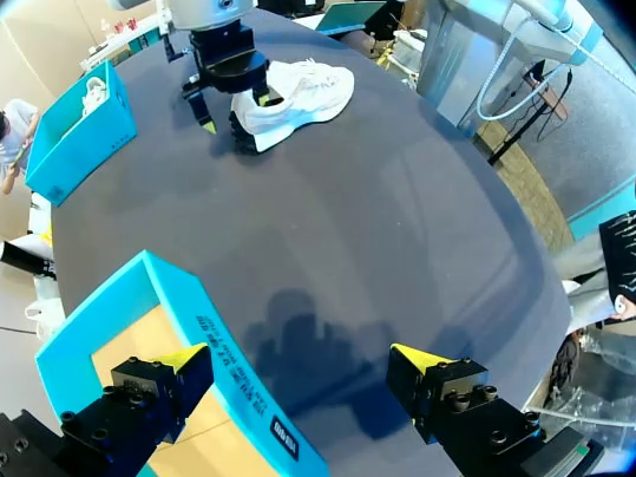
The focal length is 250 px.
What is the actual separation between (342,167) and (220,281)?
283mm

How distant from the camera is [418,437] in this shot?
0.284m

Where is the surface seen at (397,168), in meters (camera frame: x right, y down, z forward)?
(0.149, -0.132, 0.441)

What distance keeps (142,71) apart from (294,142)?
704 mm

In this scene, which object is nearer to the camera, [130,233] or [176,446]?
[176,446]

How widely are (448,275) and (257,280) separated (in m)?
0.312

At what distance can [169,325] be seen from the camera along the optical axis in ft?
1.039

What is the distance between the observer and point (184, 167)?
1.373ft

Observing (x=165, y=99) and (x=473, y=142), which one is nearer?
(x=165, y=99)

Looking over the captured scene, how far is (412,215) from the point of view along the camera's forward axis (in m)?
0.409

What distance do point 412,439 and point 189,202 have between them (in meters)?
0.555

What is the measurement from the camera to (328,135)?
45.7cm

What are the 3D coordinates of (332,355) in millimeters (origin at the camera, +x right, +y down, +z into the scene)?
(22, 166, 327)

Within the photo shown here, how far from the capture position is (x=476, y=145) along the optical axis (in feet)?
4.742

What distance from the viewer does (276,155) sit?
0.433 metres

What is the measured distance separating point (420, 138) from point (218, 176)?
0.415 m

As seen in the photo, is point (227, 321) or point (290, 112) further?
point (290, 112)

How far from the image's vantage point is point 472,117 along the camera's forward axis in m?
0.745

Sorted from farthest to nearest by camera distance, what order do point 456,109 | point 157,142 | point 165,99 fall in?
point 456,109, point 165,99, point 157,142

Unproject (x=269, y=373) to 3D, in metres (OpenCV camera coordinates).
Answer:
(-0.067, 0.191, 0.312)

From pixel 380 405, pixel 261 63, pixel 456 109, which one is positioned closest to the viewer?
pixel 261 63

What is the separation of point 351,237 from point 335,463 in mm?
365

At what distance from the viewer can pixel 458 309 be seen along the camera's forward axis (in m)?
0.360
